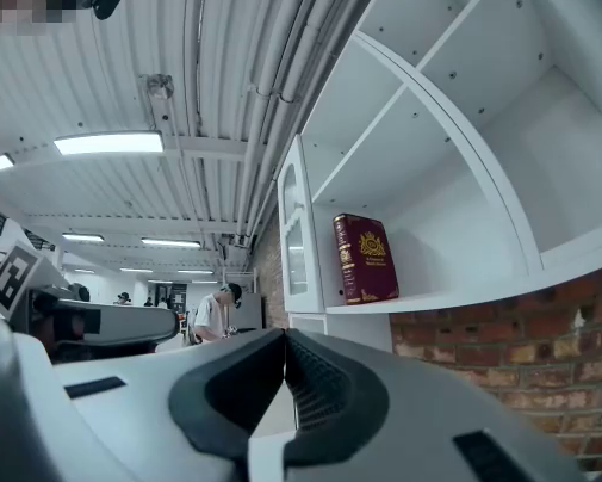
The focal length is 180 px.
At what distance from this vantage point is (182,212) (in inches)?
109.91

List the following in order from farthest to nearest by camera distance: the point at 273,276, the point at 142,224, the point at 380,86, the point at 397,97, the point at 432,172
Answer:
the point at 142,224 > the point at 273,276 > the point at 380,86 > the point at 432,172 > the point at 397,97

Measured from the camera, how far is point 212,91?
3.798 ft

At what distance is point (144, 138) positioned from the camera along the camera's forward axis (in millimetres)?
1033

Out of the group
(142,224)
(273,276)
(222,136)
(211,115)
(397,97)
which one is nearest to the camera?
(397,97)

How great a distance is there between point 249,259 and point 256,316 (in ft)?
4.856

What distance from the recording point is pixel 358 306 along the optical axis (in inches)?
13.15

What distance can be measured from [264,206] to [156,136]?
1.374 meters

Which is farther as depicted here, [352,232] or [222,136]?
[222,136]

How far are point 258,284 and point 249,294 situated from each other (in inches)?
19.50

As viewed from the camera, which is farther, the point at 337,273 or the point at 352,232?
the point at 337,273

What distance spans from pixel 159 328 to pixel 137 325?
1.7cm

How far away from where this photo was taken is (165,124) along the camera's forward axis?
1.281 meters

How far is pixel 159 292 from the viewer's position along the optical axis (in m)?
3.420

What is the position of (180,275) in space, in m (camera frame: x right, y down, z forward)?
(-2.750, 0.775, 3.592)

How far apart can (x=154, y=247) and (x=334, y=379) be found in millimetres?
4601

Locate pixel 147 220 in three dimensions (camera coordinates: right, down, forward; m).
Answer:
(-2.868, -0.407, 2.716)

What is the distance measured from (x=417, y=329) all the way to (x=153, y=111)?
2274 millimetres

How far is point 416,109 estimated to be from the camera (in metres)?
0.253

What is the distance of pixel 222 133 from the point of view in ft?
5.147

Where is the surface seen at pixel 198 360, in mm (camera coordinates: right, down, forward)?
(-42, 50, 60)

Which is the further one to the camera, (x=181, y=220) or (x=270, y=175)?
(x=181, y=220)

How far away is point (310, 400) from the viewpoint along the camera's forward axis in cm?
7.8
